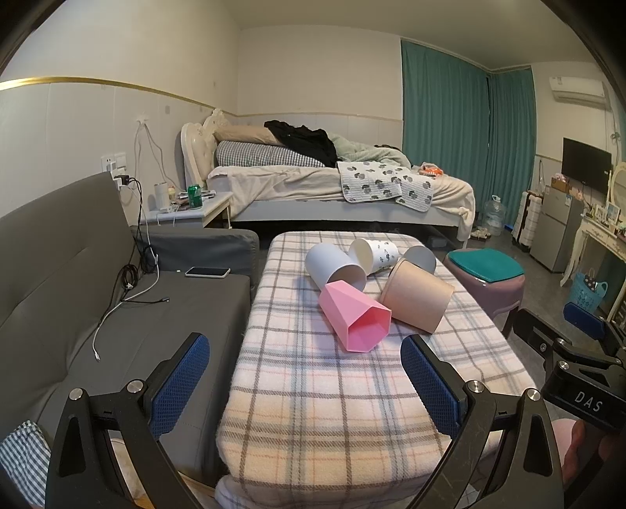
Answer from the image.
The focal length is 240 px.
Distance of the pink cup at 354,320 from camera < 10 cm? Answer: No.
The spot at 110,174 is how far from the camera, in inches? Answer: 26.1 in.
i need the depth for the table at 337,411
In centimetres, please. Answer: 21.2 cm.
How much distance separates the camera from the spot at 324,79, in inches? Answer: 89.7 in.
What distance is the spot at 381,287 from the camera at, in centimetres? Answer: 41.4 cm.
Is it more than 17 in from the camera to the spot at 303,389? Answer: No.
